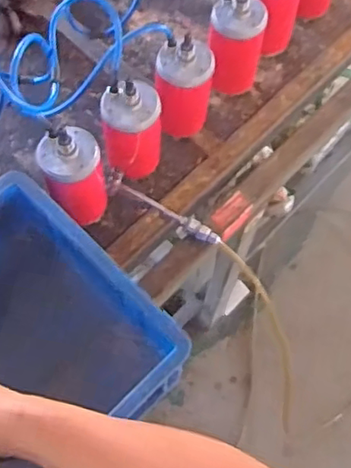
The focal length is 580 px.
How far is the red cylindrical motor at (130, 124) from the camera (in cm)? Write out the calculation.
Edges: (130, 79), (132, 180)
True span ~ 13.5 cm
Span in pixels = sqrt((132 - 130)**2 + (180 - 79)**2) = 101 px
Distance = focal length * true span / span in pixels = 580 * 13.5 / 101 = 77.5 cm
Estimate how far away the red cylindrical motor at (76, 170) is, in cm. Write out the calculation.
Edges: (55, 127), (96, 223)
True span ~ 13.5 cm
Span in pixels = sqrt((96 - 55)**2 + (223 - 127)**2) = 104 px
Distance = focal length * true span / span in pixels = 580 * 13.5 / 104 = 75.3 cm
